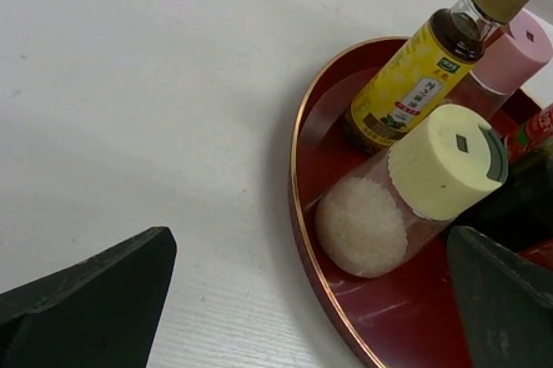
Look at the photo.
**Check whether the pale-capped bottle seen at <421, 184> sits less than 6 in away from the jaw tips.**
yes

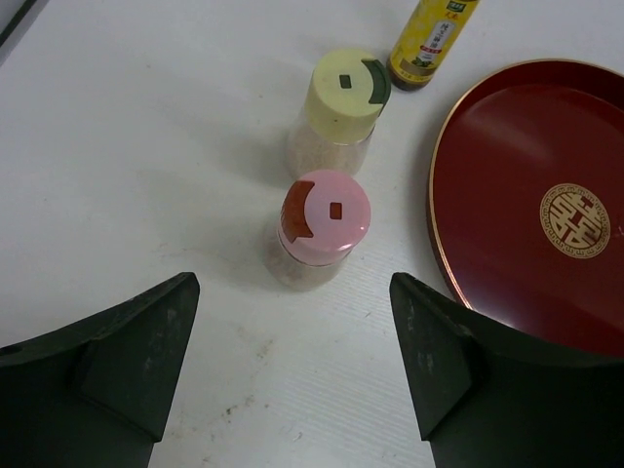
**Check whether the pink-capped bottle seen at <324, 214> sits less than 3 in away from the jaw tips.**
yes

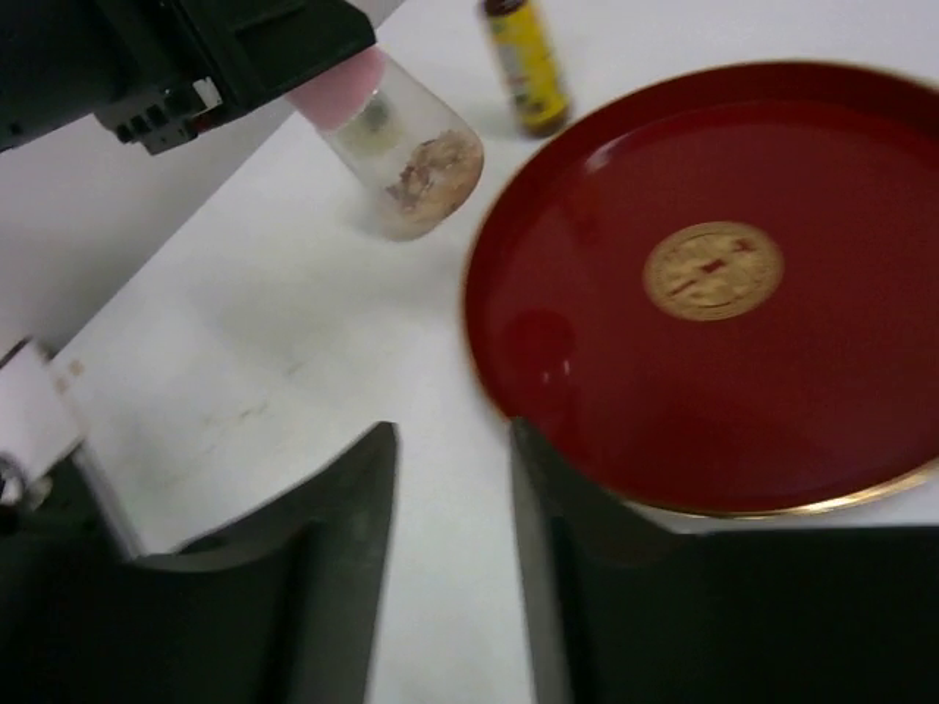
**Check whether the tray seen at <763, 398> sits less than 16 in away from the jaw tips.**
yes

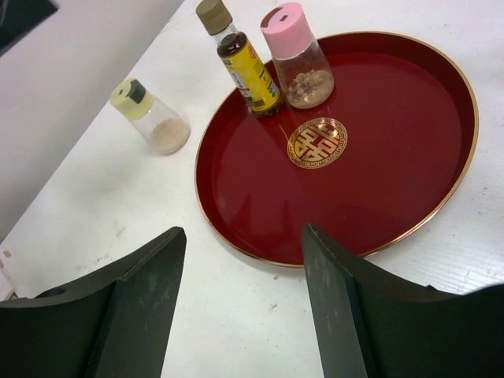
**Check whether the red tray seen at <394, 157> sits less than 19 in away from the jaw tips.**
yes

